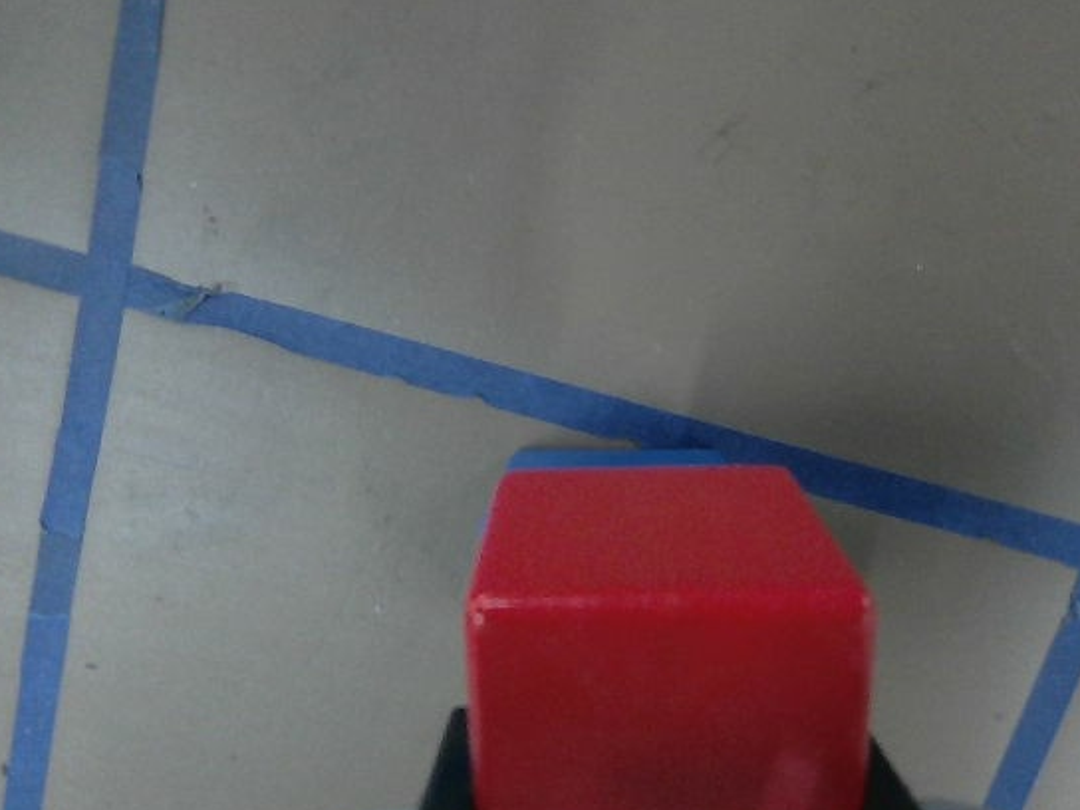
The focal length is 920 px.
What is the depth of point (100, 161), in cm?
20.1
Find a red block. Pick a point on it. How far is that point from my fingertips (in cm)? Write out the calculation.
Where the fingertips would meet: pixel (649, 755), depth ≈ 16.0 cm
Red block: pixel (672, 620), depth ≈ 12.0 cm
Forward = object depth − fingertip depth = 12.0 − 16.0 = -4.0 cm
Right of the fingertips ≈ 0.0 cm
Down from the fingertips ≈ -3.2 cm
Straight-line distance = √(forward² + right² + down²) = √((-4.0)² + 0.0² + (-3.2)²) = 5.1 cm
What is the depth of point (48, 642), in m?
0.226
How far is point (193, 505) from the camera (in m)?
0.217
